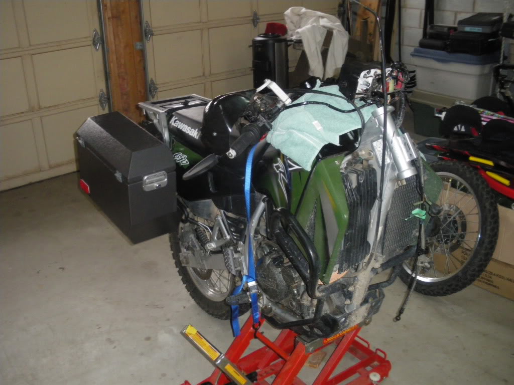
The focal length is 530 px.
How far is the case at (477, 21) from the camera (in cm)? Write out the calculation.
Opposite edges: (457, 23), (502, 23)
Actual size ~ 43.5 cm
Size in pixels = 502 - 457 = 45 px
Depth = focal length * actual size / size in pixels = 530 * 43.5 / 45 = 512.3 cm
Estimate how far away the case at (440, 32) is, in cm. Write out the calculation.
Opposite edges: (428, 27), (456, 30)
Actual size ~ 28.8 cm
Size in pixels = sqrt((456 - 428)**2 + (30 - 27)**2) = 28 px
Depth = focal length * actual size / size in pixels = 530 * 28.8 / 28 = 545.1 cm
